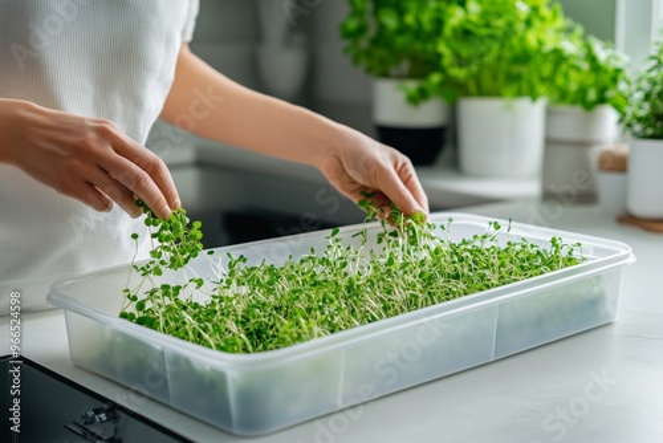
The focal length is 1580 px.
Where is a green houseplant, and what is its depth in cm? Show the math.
Location: (581, 109)
Opposite edges: (568, 192), (593, 36)
Apparent size = sqrt((593 - 568)^2 + (192 - 36)^2) = 158 px
Actual size ≈ 24.3 cm
Distance from the camera = focal length * actual size / apparent size = 1580 * 24.3 / 158 = 243.0 cm
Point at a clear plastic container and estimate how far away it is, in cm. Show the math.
Location: (342, 352)
Opposite edges: (80, 364), (617, 300)
Apparent size = sqrt((617 - 80)^2 + (364 - 300)^2) = 541 px
Actual size ≈ 53.0 cm
Distance from the camera = focal length * actual size / apparent size = 1580 * 53.0 / 541 = 154.8 cm
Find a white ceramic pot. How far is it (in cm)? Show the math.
Location: (500, 135)
Opposite edges: (458, 134), (542, 138)
Apparent size = sqrt((542 - 458)^2 + (138 - 134)^2) = 84 px
Actual size ≈ 14.2 cm
Distance from the camera = focal length * actual size / apparent size = 1580 * 14.2 / 84 = 267.1 cm
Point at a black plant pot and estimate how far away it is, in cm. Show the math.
Location: (409, 121)
Opposite edges: (374, 80), (439, 154)
Apparent size = sqrt((439 - 374)^2 + (154 - 80)^2) = 98 px
Actual size ≈ 17.2 cm
Distance from the camera = focal length * actual size / apparent size = 1580 * 17.2 / 98 = 277.3 cm
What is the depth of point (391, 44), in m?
2.720
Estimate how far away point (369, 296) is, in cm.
162.1
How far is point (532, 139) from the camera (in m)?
2.659
